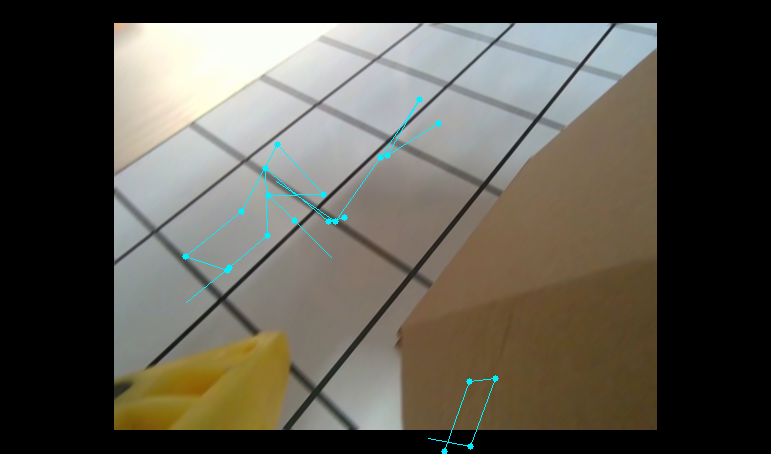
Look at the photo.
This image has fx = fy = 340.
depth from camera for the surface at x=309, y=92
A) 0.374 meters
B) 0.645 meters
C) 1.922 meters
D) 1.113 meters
A
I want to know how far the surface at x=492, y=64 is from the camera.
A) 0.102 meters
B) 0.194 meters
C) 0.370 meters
C
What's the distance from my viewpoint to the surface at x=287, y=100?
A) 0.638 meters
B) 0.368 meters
B
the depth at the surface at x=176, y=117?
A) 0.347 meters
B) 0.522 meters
A
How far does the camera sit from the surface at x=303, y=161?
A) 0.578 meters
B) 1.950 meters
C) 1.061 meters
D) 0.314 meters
D
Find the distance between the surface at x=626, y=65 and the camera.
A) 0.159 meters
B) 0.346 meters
B
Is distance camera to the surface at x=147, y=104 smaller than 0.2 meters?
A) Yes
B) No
B
